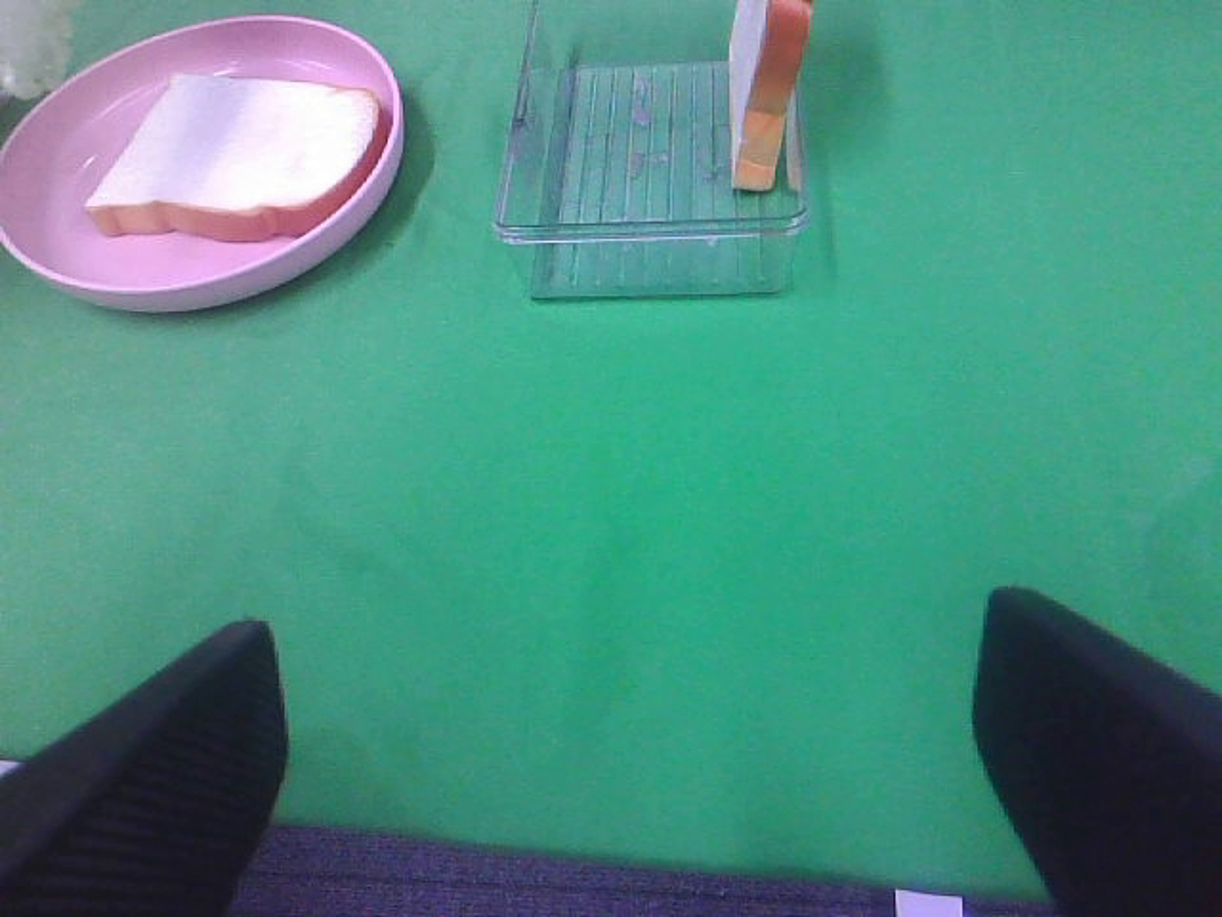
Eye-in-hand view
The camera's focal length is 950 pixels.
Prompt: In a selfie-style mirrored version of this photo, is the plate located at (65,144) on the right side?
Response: yes

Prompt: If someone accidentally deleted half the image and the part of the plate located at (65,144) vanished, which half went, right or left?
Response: left

